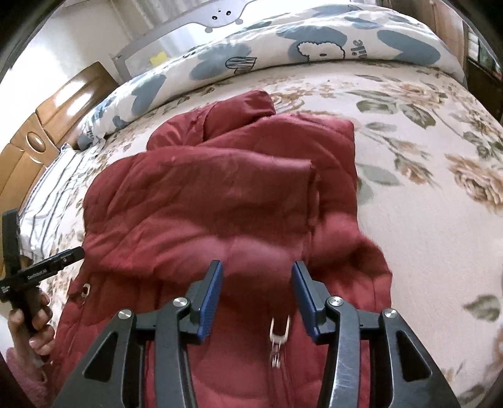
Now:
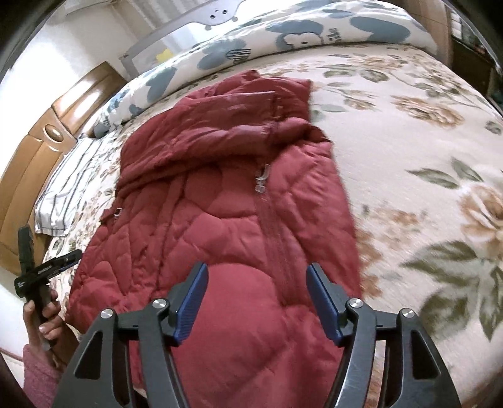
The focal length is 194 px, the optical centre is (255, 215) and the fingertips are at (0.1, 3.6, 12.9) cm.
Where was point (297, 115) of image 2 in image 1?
[341, 207]
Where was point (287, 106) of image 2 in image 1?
[325, 185]
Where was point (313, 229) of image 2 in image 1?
out of view
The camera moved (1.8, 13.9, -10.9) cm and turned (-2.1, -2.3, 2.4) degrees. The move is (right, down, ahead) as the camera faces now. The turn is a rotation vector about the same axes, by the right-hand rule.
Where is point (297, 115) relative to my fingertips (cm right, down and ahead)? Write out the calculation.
Same point in image 1: (341, 207)
Lens distortion: too large to triangulate
Estimated depth: about 26.9 cm
Right of the camera: about 6.6 cm
Down from the camera: about -15.7 cm
Offset = (right, down, depth) - fingertips = (6.6, -15.7, 26.9) - (0.1, 3.6, 12.9) = (6.5, -19.3, 14.0) cm
Is that point where the fingertips would close? no
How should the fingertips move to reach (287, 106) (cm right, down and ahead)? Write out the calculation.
Same point in image 1: (325, 185)
Lens distortion: too large to triangulate
Estimated depth: about 27.2 cm
Right of the camera: about 5.2 cm
Down from the camera: about -17.4 cm
Offset = (right, down, depth) - fingertips = (5.2, -17.4, 27.2) - (0.1, 3.6, 12.9) = (5.1, -21.0, 14.3) cm
Is that point where the fingertips would close? no
